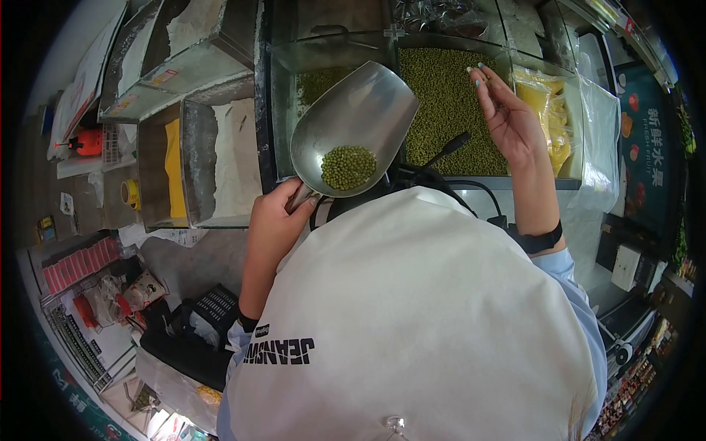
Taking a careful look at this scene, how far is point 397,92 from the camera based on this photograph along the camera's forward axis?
24.8cm

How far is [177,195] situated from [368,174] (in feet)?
2.821

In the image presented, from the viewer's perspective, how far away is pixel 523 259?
0.427 feet

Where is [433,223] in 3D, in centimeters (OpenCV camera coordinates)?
(6.0, 1.1, 17.1)

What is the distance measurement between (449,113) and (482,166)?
0.155 meters

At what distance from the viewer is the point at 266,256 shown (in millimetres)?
243

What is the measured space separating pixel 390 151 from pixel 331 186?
8.9 cm

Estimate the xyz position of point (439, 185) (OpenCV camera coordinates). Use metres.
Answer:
(0.114, -0.033, 0.296)

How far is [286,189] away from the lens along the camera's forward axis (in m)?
0.256

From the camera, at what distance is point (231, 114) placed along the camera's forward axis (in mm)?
668

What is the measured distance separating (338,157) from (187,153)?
0.543 meters

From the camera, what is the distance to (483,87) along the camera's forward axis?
21.2cm

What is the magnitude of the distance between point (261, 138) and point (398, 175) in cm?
32.1

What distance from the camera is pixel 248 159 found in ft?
2.214

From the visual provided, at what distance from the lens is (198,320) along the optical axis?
1.173 metres

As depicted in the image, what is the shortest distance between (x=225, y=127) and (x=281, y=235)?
663 mm

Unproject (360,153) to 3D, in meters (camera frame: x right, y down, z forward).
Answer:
(0.005, -0.075, 0.295)

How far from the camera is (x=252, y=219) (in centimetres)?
25.8
